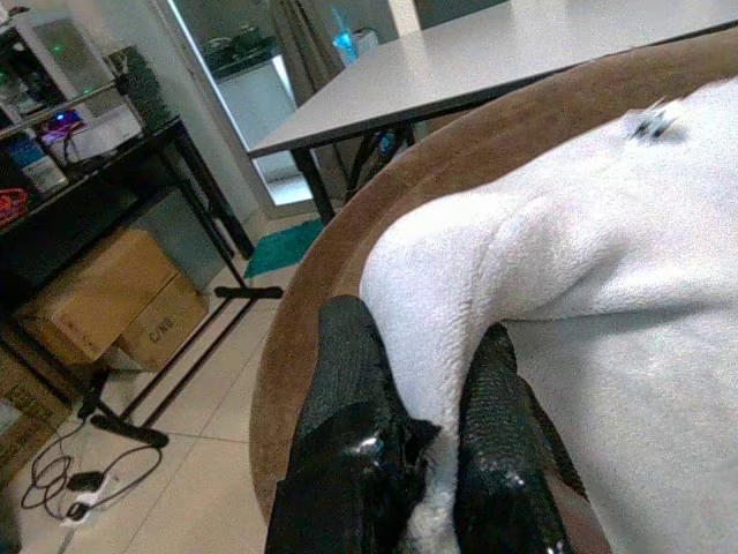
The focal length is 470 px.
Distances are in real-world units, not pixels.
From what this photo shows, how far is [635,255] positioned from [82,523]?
1.52 metres

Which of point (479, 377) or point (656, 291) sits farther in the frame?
point (656, 291)

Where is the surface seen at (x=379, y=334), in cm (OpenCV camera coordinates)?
(0.1, 0.9, 6.9)

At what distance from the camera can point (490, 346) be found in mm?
66

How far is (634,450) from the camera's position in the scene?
0.09 meters

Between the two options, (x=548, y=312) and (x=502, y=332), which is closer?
(x=502, y=332)

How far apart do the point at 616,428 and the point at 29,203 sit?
1.57 metres

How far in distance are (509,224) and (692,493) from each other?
0.200 feet

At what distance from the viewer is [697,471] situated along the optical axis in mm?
86

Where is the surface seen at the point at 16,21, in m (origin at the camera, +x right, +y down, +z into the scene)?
(-0.962, -0.673, 1.264)

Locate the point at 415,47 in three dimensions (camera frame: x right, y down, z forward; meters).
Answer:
(0.102, -0.524, 1.100)

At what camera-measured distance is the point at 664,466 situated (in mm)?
88

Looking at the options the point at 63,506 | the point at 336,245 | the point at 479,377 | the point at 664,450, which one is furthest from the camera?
the point at 63,506

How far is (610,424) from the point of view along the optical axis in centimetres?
9.3

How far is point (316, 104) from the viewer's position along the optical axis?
1004mm

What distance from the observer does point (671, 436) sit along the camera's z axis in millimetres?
89

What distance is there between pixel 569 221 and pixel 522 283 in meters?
0.03

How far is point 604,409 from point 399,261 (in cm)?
5.7

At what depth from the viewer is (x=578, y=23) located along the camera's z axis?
85.3 cm

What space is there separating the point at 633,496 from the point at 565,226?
52 mm

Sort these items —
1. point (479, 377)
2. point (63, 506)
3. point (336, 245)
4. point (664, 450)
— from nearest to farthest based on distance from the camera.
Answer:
point (479, 377)
point (664, 450)
point (336, 245)
point (63, 506)

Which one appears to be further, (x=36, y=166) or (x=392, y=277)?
(x=36, y=166)

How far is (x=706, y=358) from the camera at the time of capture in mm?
94
